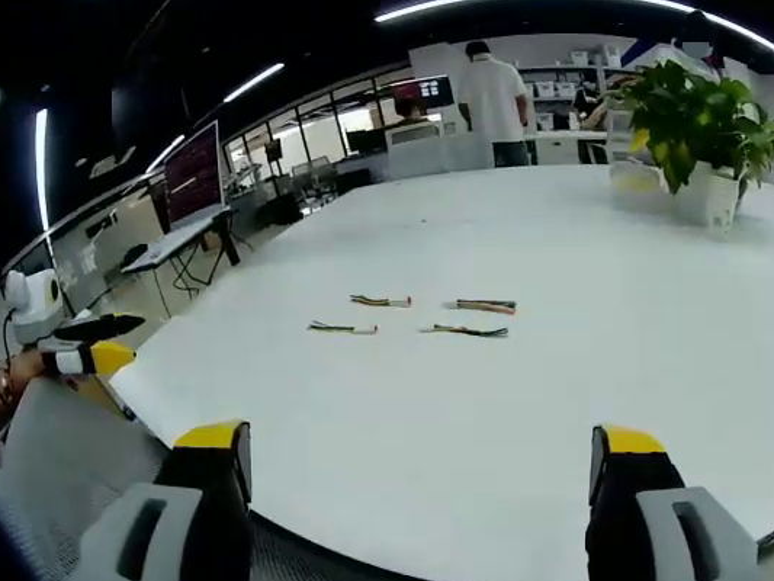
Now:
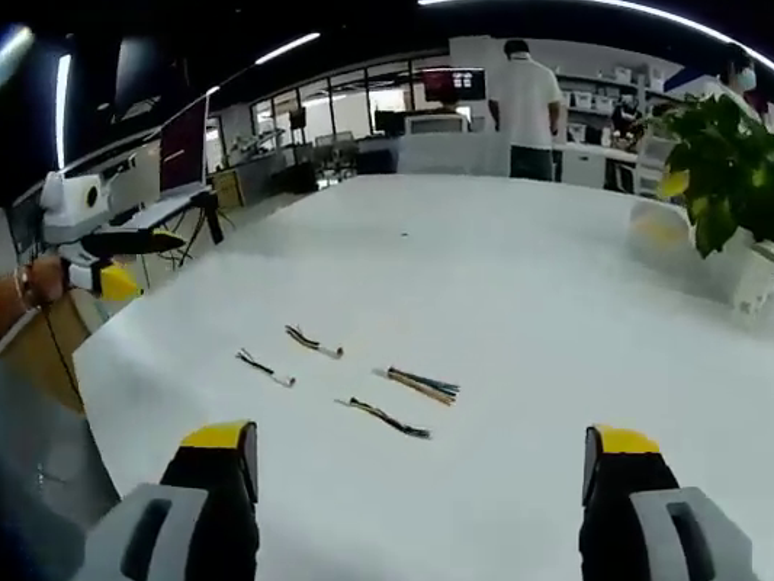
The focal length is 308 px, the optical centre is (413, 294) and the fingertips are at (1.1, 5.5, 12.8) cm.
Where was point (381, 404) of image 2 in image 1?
[461, 323]
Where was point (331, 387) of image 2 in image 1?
[412, 323]
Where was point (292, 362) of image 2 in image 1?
[369, 317]
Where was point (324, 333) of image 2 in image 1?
[385, 293]
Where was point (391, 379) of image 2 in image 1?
[460, 308]
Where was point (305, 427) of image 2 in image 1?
[400, 355]
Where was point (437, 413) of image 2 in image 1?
[506, 320]
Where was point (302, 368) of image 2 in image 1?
[380, 318]
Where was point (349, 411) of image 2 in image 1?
[434, 335]
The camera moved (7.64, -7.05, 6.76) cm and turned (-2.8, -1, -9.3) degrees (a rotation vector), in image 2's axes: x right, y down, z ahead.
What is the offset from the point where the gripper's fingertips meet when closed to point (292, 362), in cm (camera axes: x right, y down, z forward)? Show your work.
Same point in image 1: (369, 317)
Lens distortion: too large to triangulate
Estimated depth ≈ 30.2 cm
Right of the camera ≈ -12.8 cm
Down from the camera ≈ 7.2 cm
From the fingertips = (right, down, depth) - fingertips = (-12.8, 7.2, 30.2) - (1.1, 5.5, 12.8) = (-13.9, 1.7, 17.4) cm
Is that point where the fingertips would close? no
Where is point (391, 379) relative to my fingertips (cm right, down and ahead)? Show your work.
Same point in image 1: (460, 308)
Lens distortion: small
Without the rotation = (460, 308) rotated by (2.8, 1, 9.3) degrees = (464, 301)
Shift in y = 301 - 379 = -78 px
Pixels from centre = 301 - 294 = 7 px
Depth = (focal length · move down - pixels from centre · move ahead) / shift = (308 · (-7.05) - 7 · 6.76) / (-78) = (-2171.4 - 47.32) / (-78) = -2218.72 / (-78) = 28.4 cm
Right of the camera ≈ -2.1 cm
Down from the camera ≈ 8.1 cm
From the fingertips = (right, down, depth) - fingertips = (-2.1, 8.1, 28.4) - (1.1, 5.5, 12.8) = (-3.2, 2.6, 15.6) cm
Is that point where the fingertips would close? no
